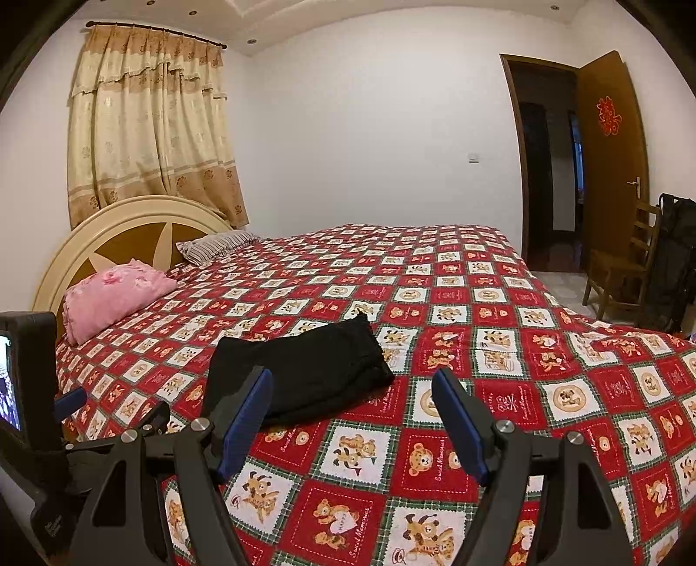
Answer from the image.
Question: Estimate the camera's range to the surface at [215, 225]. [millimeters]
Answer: ~1713 millimeters.

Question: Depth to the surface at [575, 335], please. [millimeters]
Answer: ~338 millimeters.

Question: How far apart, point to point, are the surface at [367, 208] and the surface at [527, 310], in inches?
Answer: ~69.9 inches.

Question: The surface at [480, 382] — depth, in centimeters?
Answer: ~31.4 centimeters.

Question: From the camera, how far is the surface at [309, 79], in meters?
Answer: ~1.650 meters.

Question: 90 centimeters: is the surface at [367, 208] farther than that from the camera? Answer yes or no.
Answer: Yes.

